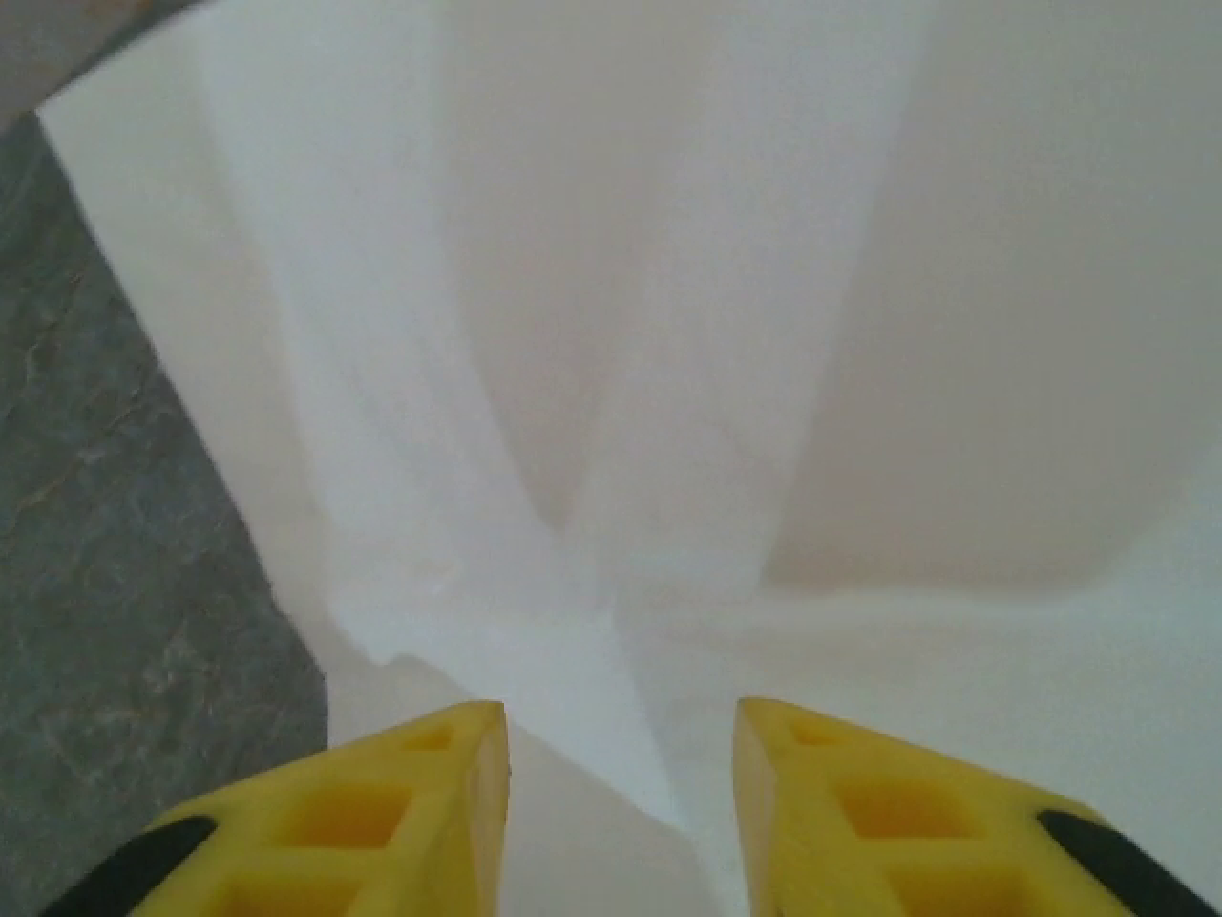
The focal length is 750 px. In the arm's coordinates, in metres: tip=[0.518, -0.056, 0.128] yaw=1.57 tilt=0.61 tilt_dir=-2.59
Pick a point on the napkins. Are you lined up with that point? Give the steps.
Napkins: at (669, 287)
Where the gripper would land if lowered vertically: (759, 612)
Offset right in the image ≈ -0.022 m
Offset up in the image ≈ 0.085 m
Image right, in the arm's axes = (cos(yaw), sin(yaw)) = (cos(1.57), sin(1.57)) = (0.001, 1.000)
Image up, in the arm's axes = (-sin(yaw), cos(yaw)) = (-1.000, 0.001)
Move = offset right × image right + offset up × image up = -0.022 × (0.001, 1.000) + 0.085 × (-1.000, 0.001) = (-0.085, -0.022) m
Goal = tip + move = (0.518, -0.056) + (-0.085, -0.022) = (0.433, -0.078) m
Distance to move = √((-0.085)² + (-0.022)²) = 0.088 m
Lined up (within 0.02 m)? 0.088 ≥ 0.02, so no
